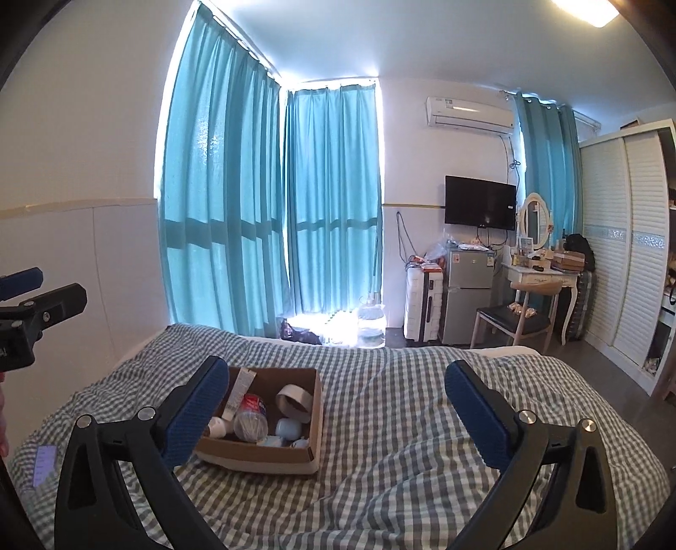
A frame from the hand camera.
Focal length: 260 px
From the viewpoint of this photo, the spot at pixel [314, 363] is 65.2 centimetres away.
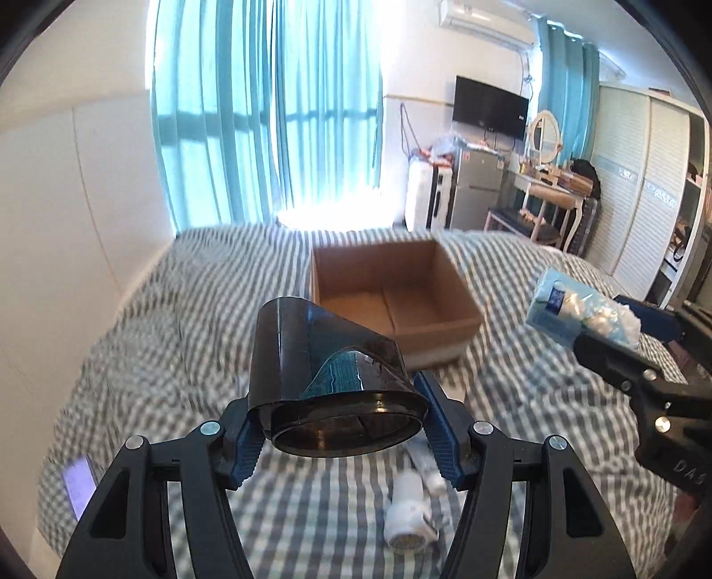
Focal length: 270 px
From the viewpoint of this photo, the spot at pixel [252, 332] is 42.5 centimetres away.
